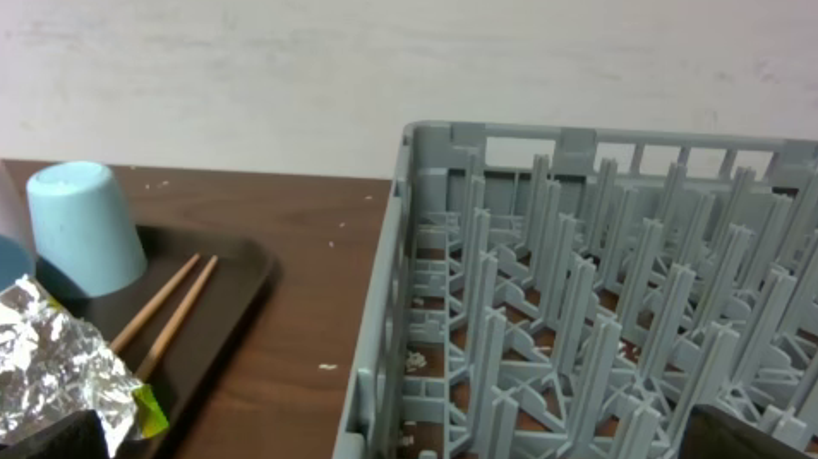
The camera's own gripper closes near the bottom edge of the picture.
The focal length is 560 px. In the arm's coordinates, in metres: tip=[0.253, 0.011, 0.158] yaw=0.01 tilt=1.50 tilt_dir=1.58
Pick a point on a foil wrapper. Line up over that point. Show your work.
Foil wrapper: pixel (23, 369)
Spot straight below the gripper: below the picture
Gap right in the picture ~ -0.178 m
Gap up in the picture ~ 0.134 m
Picture right, in the arm's axes = (cos(yaw), sin(yaw)) = (cos(0.01), sin(0.01)) = (1.000, 0.010)
Picture up, in the arm's axes = (-sin(yaw), cos(yaw)) = (-0.010, 1.000)
Move = gap right * picture right + gap up * picture up = -0.178 * (1.000, 0.010) + 0.134 * (-0.010, 1.000) = (-0.179, 0.132) m
Target = tip + move = (0.253, 0.011) + (-0.179, 0.132) = (0.074, 0.143) m
Length of the move = sqrt((-0.179)**2 + 0.132**2) = 0.222 m
Lined up to begin with (within 0.02 m)? 0.222 >= 0.02, so no
